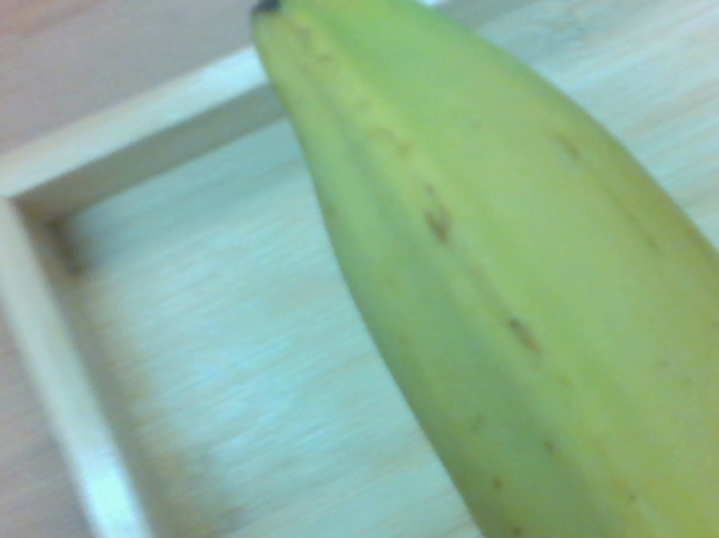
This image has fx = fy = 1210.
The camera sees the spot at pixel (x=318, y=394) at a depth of 249 millimeters.
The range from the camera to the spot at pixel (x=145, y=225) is 256 millimeters.
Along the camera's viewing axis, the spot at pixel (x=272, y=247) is 255 millimeters out.
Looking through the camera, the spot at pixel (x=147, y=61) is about 274 millimeters away.
